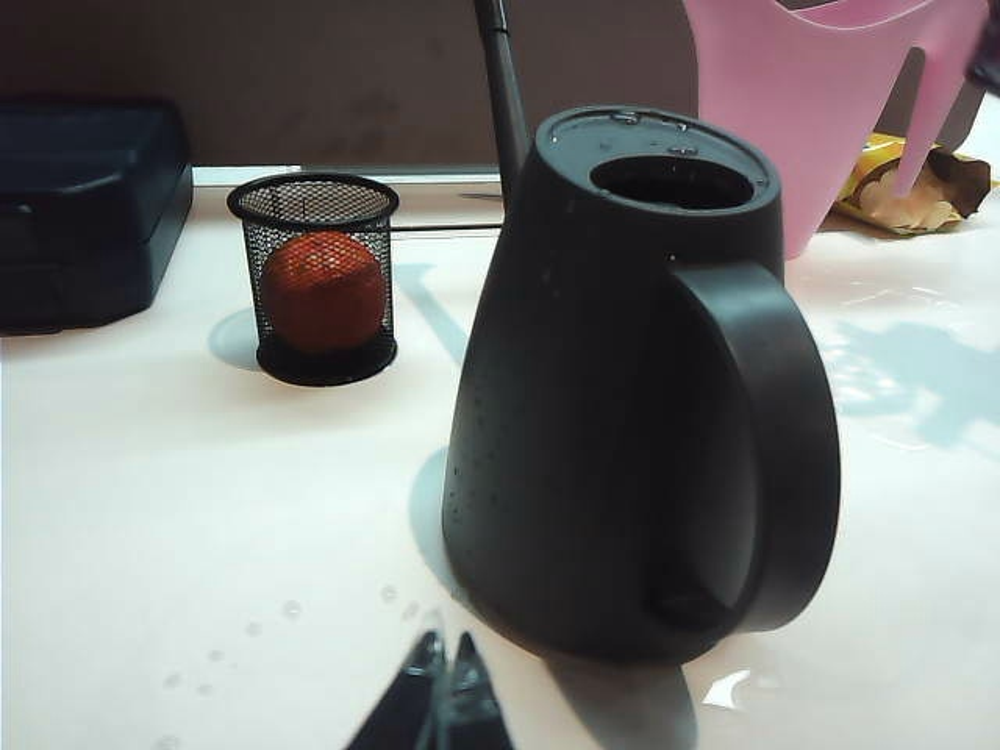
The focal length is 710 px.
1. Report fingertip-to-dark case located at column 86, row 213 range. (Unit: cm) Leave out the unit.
41.9
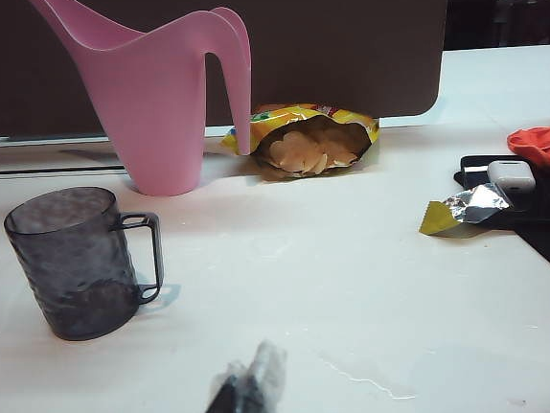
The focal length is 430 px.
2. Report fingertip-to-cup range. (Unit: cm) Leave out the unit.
25.2
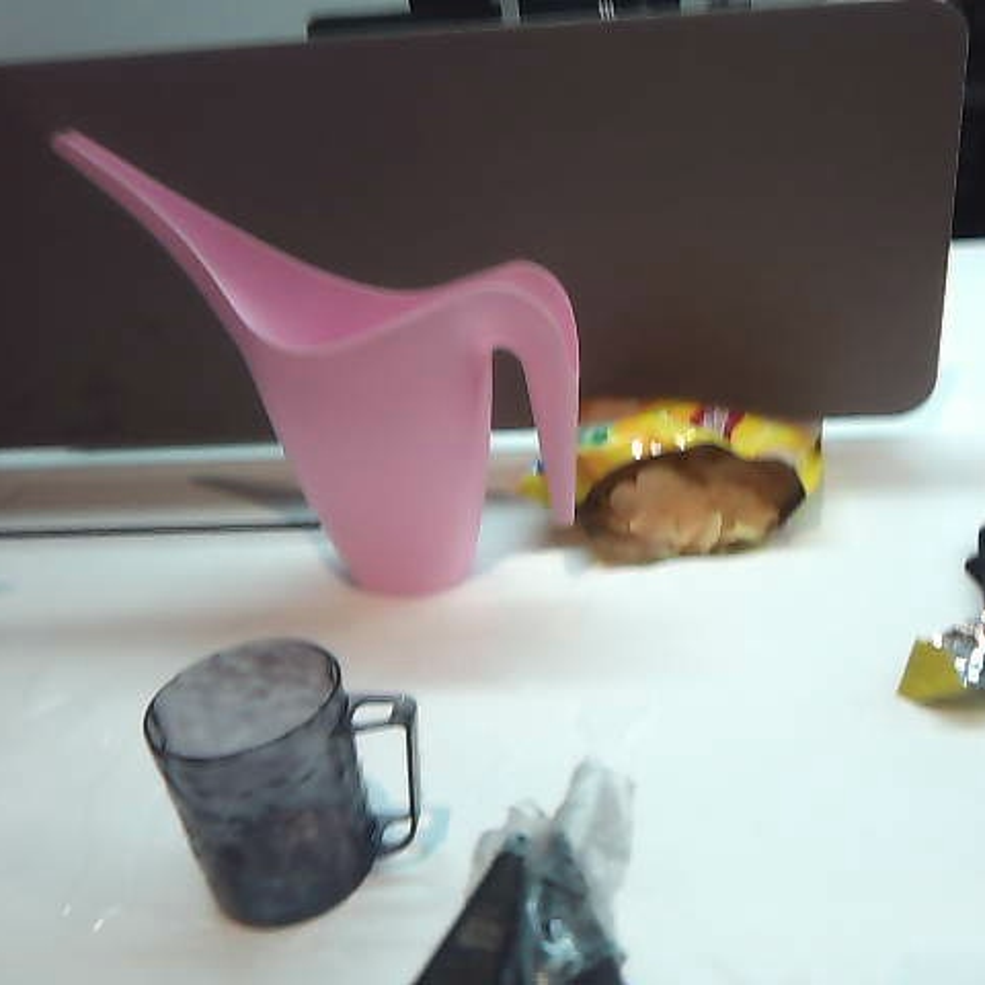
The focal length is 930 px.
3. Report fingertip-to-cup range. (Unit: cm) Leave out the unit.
30.5
